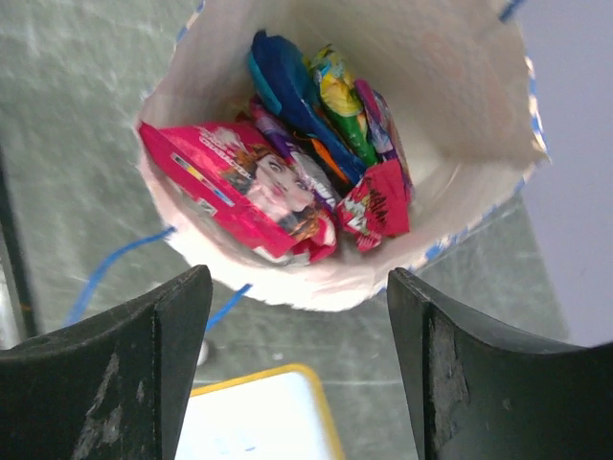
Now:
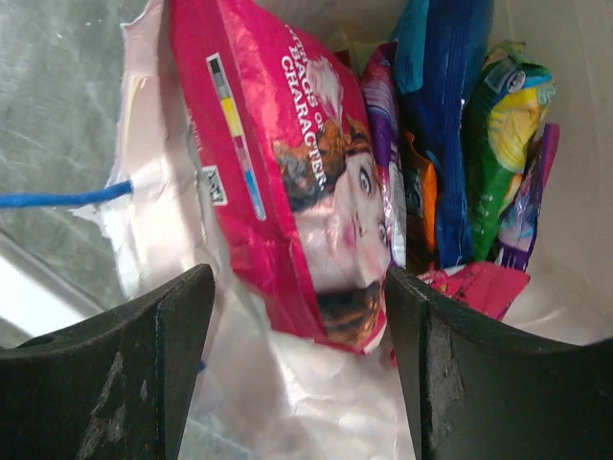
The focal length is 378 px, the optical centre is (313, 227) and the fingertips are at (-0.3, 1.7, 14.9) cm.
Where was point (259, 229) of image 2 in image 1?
[235, 211]
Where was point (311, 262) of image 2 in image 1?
[266, 211]
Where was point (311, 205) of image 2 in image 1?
[249, 188]
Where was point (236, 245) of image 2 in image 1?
[232, 227]
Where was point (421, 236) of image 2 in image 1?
[338, 179]
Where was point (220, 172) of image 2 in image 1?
[205, 200]
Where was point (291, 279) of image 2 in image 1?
[261, 223]
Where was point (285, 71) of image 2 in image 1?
[204, 144]
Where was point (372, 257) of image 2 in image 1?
[299, 197]
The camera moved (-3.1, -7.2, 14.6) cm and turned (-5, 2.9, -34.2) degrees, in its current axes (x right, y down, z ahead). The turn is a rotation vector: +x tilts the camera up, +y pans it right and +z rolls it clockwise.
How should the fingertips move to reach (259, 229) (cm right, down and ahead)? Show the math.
In image 1: (235, 211)
Lens distortion: small
Without the rotation = (235, 211) rotated by (5, -2.9, 34.2) degrees = (248, 131)
Shift in y = 131 - 229 = -98 px
Pixels from centre = 131 - 227 = -96 px
Depth = (focal length * move down - pixels from centre * move ahead) / shift = (378 * (-7.2) - (-96) * 14.6) / (-98) = (-2721.6 - (-1401.6)) / (-98) = -1320 / (-98) = 13.5 cm
Right of the camera = (x - centre x) * depth / focal length = (259 - 313) * 13.5 / 378 = -1.9 cm
Down from the camera = (y - centre y) * depth / focal length = (229 - 227) * 13.5 / 378 = 0.1 cm
From the fingertips = (right, down, depth) - fingertips = (-1.9, 0.1, 13.5) - (-0.3, 1.7, 14.9) = (-1.6, -1.6, -1.4) cm
If I closed now, would that point be between the fingertips? no
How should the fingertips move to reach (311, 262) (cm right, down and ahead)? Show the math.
In image 1: (266, 211)
Lens distortion: small
Without the rotation = (266, 211) rotated by (5, -2.9, 34.2) degrees = (274, 150)
Shift in y = 150 - 262 = -112 px
Pixels from centre = 150 - 227 = -77 px
Depth = (focal length * move down - pixels from centre * move ahead) / shift = (378 * (-7.2) - (-77) * 14.6) / (-112) = (-2721.6 - (-1124.2)) / (-112) = -1597.4 / (-112) = 14.3 cm
Right of the camera = (x - centre x) * depth / focal length = (311 - 313) * 14.3 / 378 = -0.1 cm
Down from the camera = (y - centre y) * depth / focal length = (262 - 227) * 14.3 / 378 = 1.3 cm
From the fingertips = (right, down, depth) - fingertips = (-0.1, 1.3, 14.3) - (-0.3, 1.7, 14.9) = (0.2, -0.4, -0.6) cm
If I closed now, would that point be between the fingertips? yes
